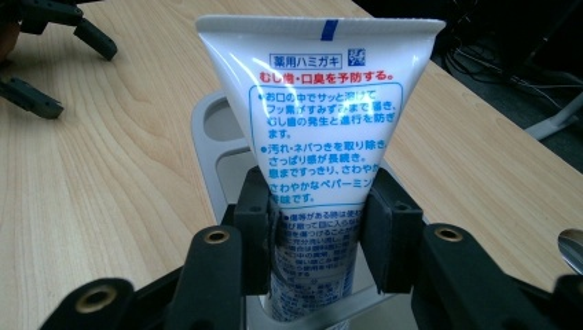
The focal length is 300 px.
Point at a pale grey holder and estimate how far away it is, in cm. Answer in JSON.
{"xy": [219, 127], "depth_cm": 14.9}
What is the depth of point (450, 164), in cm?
29.1
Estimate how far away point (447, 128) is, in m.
0.321
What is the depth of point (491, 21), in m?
1.624
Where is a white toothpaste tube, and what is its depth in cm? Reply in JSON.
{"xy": [323, 103], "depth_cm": 7.7}
